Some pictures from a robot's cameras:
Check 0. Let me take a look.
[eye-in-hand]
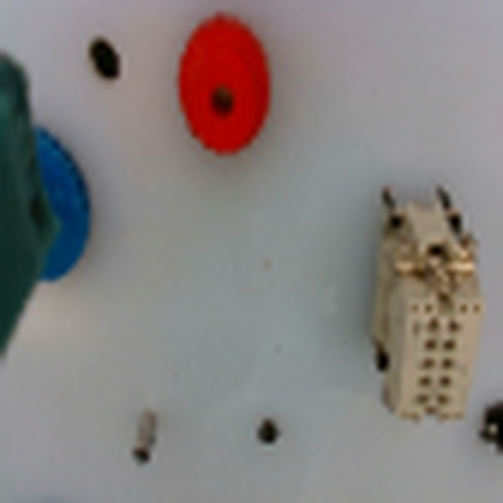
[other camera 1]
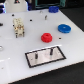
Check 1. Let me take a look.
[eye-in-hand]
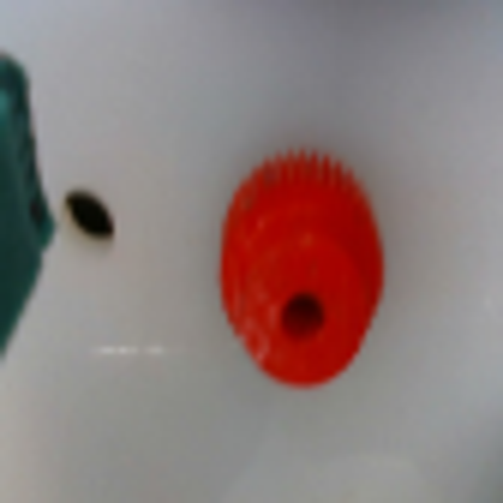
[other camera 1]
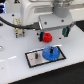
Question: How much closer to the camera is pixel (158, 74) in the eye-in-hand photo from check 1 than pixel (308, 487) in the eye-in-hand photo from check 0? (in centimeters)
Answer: 11.9 cm

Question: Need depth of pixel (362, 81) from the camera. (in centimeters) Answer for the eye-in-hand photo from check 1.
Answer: 19.4 cm

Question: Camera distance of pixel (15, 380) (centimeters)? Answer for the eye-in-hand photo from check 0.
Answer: 30.8 cm

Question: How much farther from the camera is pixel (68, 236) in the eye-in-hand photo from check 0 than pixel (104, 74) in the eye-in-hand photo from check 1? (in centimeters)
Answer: 6.3 cm

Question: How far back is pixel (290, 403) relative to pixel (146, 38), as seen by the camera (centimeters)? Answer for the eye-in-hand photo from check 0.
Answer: 6.6 cm

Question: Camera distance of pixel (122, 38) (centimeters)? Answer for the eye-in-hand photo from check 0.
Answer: 22.5 cm

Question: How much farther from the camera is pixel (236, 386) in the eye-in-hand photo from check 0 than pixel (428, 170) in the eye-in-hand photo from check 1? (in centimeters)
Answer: 7.9 cm

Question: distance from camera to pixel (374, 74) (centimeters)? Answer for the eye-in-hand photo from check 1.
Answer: 19.2 cm

